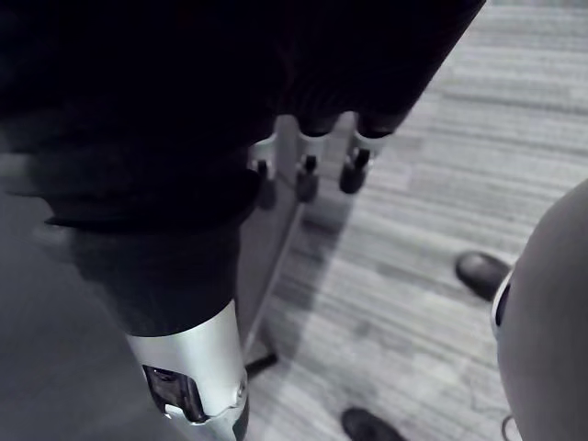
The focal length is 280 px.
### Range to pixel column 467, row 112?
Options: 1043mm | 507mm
507mm

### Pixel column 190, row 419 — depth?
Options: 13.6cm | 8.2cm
8.2cm

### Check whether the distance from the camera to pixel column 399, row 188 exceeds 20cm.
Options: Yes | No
Yes

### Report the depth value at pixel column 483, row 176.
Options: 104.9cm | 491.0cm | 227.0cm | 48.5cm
48.5cm

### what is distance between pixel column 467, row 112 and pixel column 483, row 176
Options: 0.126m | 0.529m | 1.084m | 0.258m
0.126m

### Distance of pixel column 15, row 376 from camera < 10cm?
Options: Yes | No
No

